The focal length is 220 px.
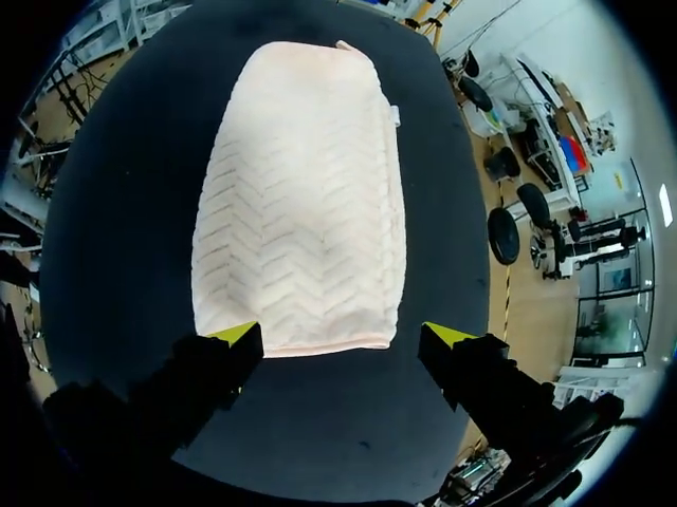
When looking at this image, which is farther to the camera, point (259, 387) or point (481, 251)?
point (481, 251)

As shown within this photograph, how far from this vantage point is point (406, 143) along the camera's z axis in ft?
0.89

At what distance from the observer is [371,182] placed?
0.21 m

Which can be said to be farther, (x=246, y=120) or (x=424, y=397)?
(x=424, y=397)

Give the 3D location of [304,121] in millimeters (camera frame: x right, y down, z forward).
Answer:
(-40, -132, 198)

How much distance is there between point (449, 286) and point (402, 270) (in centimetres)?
7.9

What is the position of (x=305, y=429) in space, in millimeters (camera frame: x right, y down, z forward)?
(-40, 183, 172)

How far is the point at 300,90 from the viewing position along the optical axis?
20.1 cm

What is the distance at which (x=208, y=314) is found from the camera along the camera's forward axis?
5.14 inches

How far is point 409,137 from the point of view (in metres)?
0.27

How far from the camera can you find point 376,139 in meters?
0.22

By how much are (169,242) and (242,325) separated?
0.14 meters

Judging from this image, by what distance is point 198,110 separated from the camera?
187mm

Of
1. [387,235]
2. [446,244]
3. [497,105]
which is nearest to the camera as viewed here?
[387,235]

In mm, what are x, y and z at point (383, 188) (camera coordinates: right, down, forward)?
(40, -63, 214)

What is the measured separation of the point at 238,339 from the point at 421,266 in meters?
0.21

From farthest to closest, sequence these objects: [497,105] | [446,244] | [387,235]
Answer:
[497,105] → [446,244] → [387,235]

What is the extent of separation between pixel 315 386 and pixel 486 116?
1.90 meters

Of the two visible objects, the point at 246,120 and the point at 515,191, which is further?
the point at 515,191

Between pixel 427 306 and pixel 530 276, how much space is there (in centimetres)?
201.3

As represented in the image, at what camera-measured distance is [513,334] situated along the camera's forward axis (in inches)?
51.12

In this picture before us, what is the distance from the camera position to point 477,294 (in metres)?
0.27

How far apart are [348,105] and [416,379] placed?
12.99 inches
